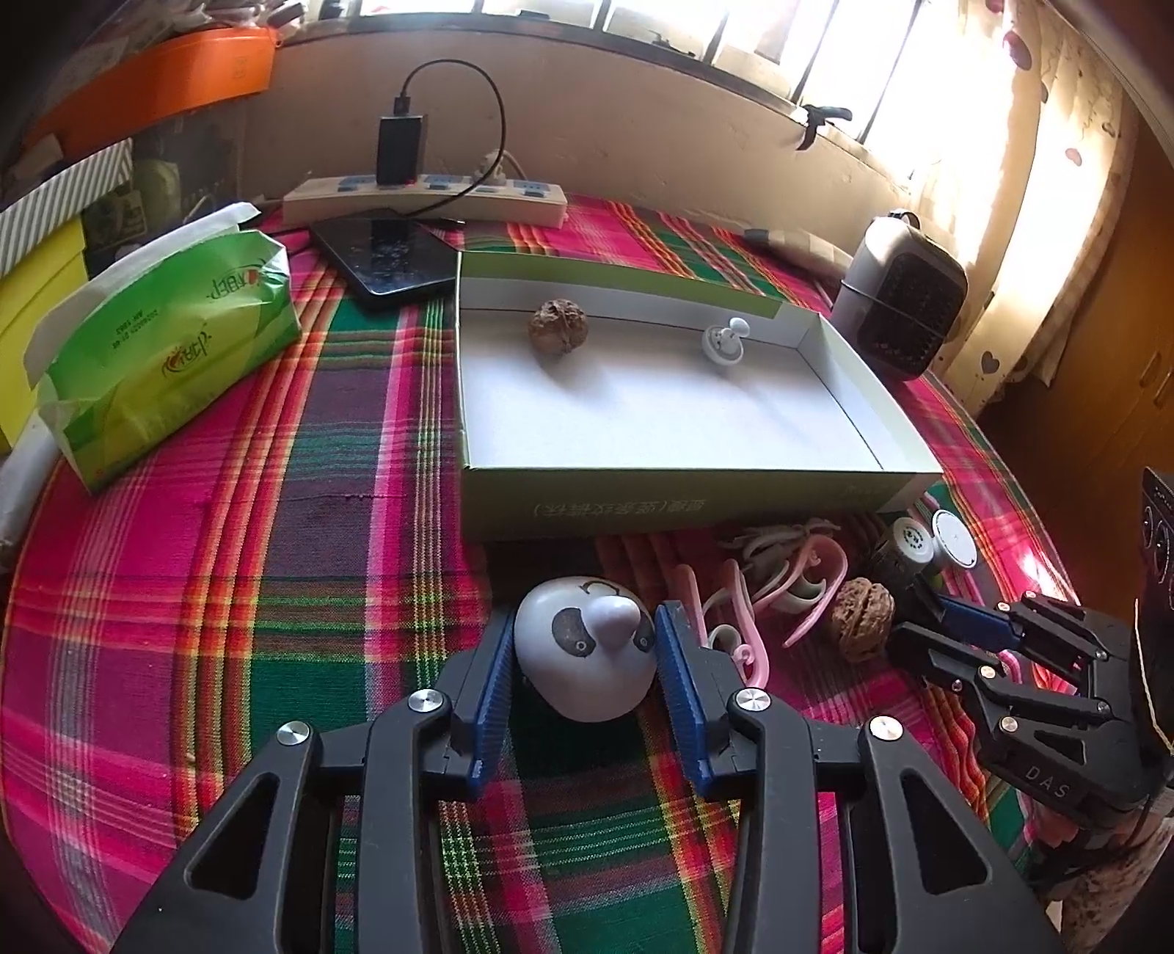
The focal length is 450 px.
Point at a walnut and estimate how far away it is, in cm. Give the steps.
Location: (556, 329)
Endpoints: (527, 327), (587, 327)
Apparent size = 587 - 527 = 60 px
Actual size ≈ 2.8 cm
Distance = focal length * actual size / apparent size = 450 * 2.8 / 60 = 21.0 cm
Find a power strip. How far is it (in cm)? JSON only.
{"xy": [532, 203], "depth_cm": 32.0}
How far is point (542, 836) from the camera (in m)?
0.093
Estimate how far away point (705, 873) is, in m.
0.092
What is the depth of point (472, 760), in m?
0.067
